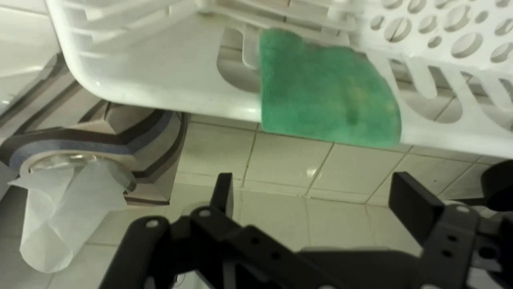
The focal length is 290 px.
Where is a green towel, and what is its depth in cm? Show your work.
Location: (328, 99)
Edges: (261, 79), (395, 99)
Apparent span = sqrt((395 - 261)^2 + (99 - 79)^2) = 135 px
Actual span ≈ 10.6 cm
Depth = focal length * actual span / apparent span = 290 * 10.6 / 135 = 22.8 cm
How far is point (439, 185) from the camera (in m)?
0.475
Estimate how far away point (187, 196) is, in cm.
45.6
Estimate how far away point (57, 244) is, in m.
0.194
